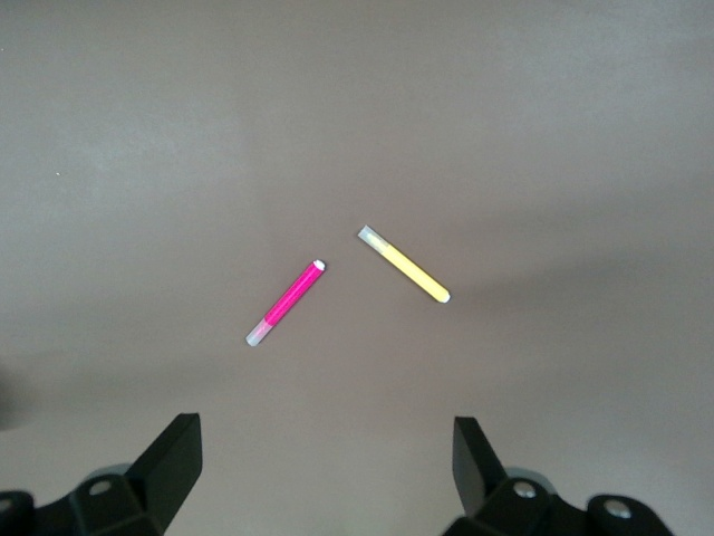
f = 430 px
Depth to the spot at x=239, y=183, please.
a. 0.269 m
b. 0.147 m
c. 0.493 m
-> c
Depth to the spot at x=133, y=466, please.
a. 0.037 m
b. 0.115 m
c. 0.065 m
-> b
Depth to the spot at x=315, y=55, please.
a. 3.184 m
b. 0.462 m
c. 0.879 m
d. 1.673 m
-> b
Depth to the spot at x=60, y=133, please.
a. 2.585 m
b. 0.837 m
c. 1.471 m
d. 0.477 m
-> d
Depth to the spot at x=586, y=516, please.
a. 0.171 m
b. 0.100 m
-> b
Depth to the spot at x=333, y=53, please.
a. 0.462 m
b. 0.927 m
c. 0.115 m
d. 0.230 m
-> a
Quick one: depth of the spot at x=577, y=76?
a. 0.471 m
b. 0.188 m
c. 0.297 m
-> a
